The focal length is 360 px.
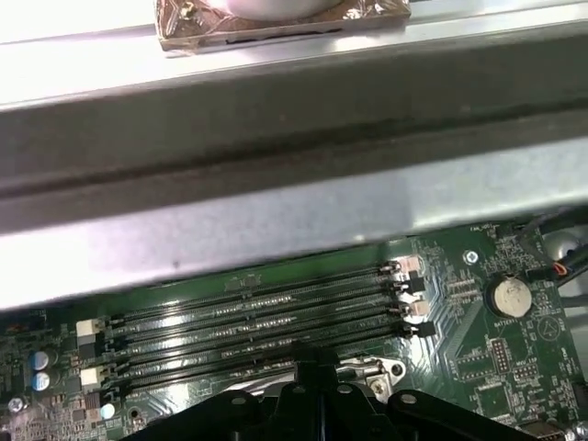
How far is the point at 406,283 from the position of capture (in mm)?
175

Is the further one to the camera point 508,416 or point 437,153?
point 508,416

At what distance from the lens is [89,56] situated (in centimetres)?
22.1

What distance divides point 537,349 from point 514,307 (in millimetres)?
27

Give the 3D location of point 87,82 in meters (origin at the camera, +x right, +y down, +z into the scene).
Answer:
(-0.125, -0.086, 0.217)

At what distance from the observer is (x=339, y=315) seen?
7.13 inches

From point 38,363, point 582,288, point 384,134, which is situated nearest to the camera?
point 384,134

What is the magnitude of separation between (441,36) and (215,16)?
14.7 cm

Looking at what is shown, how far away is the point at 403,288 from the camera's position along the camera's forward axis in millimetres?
176

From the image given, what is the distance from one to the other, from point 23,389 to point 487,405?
0.737 feet

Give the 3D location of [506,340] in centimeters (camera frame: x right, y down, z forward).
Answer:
(11.1, 6.0, 18.7)

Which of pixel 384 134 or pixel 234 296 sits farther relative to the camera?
pixel 234 296

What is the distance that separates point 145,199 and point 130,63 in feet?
0.74

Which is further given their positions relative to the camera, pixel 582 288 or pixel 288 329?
pixel 582 288

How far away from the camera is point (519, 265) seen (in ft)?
0.64

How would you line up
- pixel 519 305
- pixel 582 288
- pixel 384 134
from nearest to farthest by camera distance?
pixel 384 134, pixel 519 305, pixel 582 288

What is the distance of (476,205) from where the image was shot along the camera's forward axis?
38 millimetres

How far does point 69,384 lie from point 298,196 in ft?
0.62

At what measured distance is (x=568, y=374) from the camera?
7.34 inches

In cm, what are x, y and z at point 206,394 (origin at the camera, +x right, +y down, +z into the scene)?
(-4.2, 8.1, 17.3)

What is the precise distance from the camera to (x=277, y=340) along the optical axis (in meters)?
0.18

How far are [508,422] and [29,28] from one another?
35.2cm

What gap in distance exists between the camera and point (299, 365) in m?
0.14
